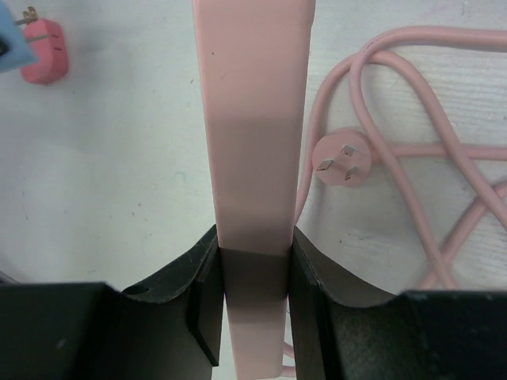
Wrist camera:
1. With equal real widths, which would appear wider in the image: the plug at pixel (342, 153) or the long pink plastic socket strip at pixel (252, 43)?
the long pink plastic socket strip
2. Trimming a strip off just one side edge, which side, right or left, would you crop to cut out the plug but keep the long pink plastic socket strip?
right
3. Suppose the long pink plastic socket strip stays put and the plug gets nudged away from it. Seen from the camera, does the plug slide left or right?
right
